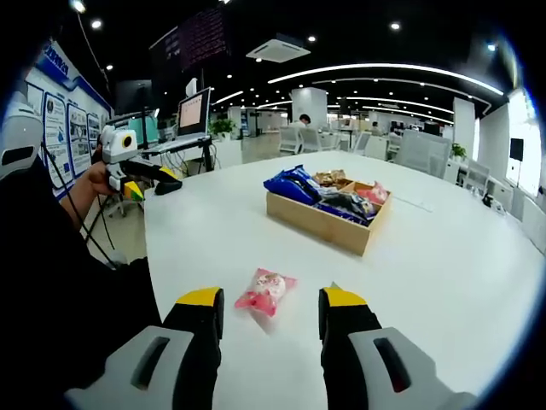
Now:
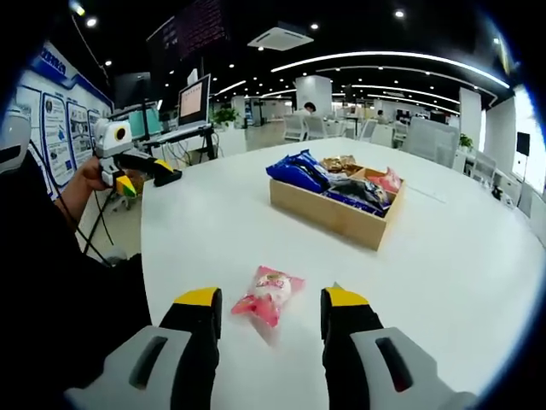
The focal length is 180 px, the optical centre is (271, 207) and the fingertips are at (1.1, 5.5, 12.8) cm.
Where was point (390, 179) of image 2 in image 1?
[376, 192]
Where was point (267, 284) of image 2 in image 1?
[265, 282]
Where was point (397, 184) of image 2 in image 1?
[383, 197]
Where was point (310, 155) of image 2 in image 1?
[303, 170]
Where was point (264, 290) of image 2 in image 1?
[262, 287]
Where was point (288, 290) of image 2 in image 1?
[283, 288]
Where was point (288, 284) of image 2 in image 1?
[283, 283]
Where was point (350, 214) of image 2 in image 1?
[338, 224]
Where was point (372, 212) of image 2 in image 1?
[358, 222]
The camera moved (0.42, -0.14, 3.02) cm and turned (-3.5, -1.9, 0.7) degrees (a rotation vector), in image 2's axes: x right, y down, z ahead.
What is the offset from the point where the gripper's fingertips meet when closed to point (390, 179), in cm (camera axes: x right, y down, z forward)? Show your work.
Match in image 1: (376, 192)
Lens distortion: too large to triangulate
Depth by eye ≈ 26.5 cm
Right of the camera ≈ 20.9 cm
Down from the camera ≈ -4.9 cm
From the fingertips = (right, down, depth) − fingertips = (20.9, -4.9, 26.5) − (1.1, 5.5, 12.8) = (19.8, -10.4, 13.7) cm
Would closing now pinch that exact spot? no
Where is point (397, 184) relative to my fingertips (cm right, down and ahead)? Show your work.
Match in image 1: (383, 197)
Lens distortion: too large to triangulate
Depth by eye ≈ 26.2 cm
Right of the camera ≈ 22.3 cm
Down from the camera ≈ -4.0 cm
From the fingertips = (right, down, depth) − fingertips = (22.3, -4.0, 26.2) − (1.1, 5.5, 12.8) = (21.2, -9.5, 13.4) cm
Would closing now pinch that exact spot? no
